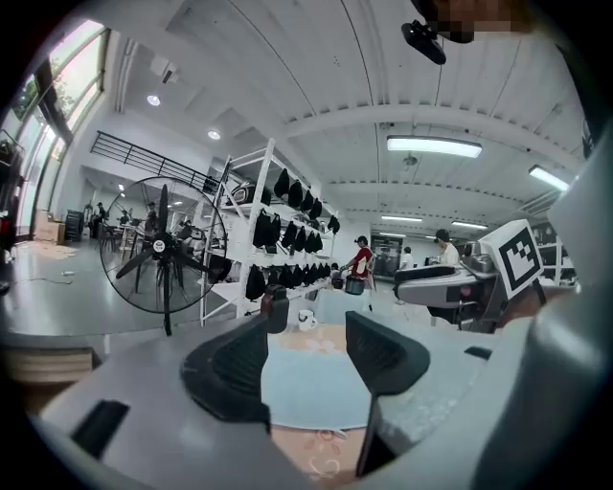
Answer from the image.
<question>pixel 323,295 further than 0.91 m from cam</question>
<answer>yes</answer>
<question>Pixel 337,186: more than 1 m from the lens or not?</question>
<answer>yes</answer>
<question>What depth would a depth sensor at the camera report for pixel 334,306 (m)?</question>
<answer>1.86 m</answer>
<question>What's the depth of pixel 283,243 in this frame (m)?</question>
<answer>1.35 m</answer>
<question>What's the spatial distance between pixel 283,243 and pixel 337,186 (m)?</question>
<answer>2.85 m</answer>
